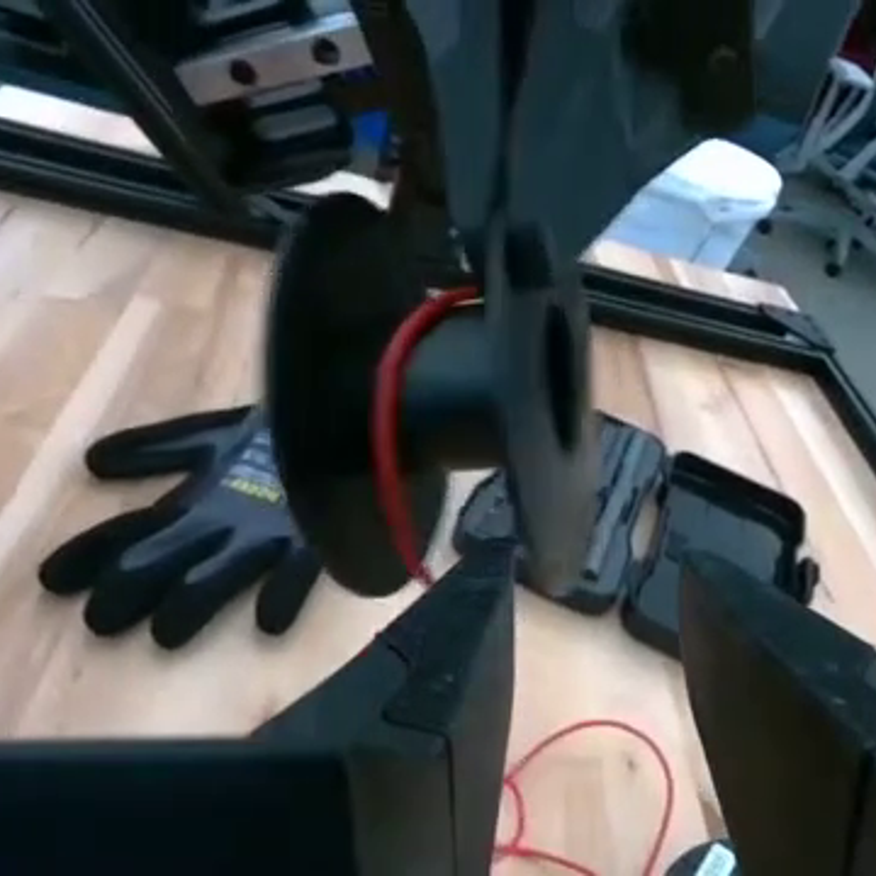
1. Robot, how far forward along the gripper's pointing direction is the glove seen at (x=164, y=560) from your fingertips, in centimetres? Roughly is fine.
It's 19 centimetres.
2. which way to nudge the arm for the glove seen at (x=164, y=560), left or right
Easy: left.
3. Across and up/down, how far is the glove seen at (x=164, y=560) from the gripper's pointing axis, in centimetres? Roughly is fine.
Go 16 centimetres to the left and 10 centimetres down.
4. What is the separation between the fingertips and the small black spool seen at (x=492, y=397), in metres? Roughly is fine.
It measures 0.03 metres.
